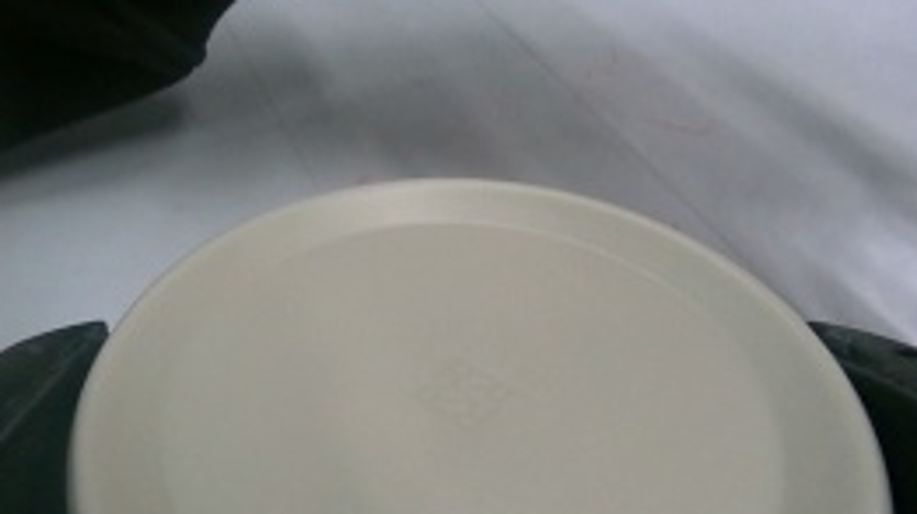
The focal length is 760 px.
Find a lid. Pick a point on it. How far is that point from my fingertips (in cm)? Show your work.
Where the fingertips would meet: pixel (440, 358), depth ≈ 11.2 cm
Lid: pixel (481, 480), depth ≈ 7.0 cm
Forward = object depth − fingertip depth = 7.0 − 11.2 = -4.2 cm
Right of the fingertips ≈ 0.0 cm
Down from the fingertips ≈ 0.9 cm
Total distance = √(forward² + right² + down²) = √((-4.2)² + 0.0² + 0.9²) = 4.3 cm
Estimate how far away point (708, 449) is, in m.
0.072
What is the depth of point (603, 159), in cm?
22.9
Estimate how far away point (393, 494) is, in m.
0.069
